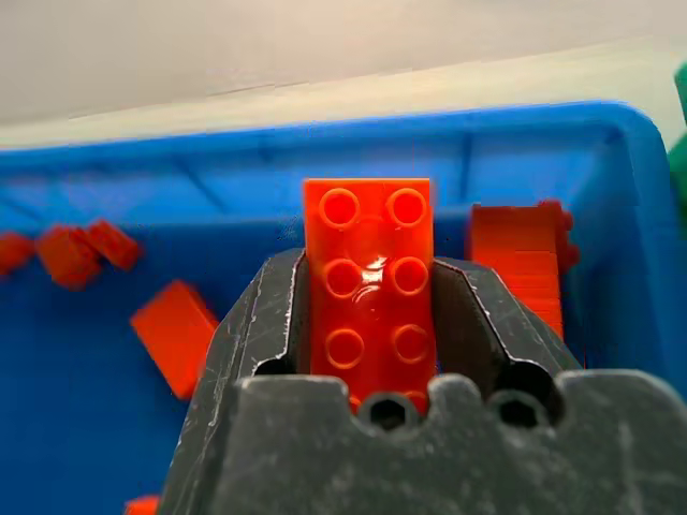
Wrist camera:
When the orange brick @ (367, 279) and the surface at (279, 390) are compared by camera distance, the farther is the orange brick @ (367, 279).
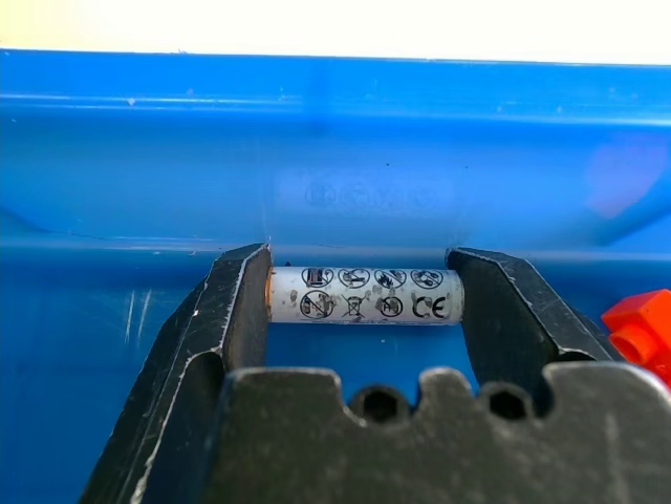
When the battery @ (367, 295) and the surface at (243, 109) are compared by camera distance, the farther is the battery @ (367, 295).
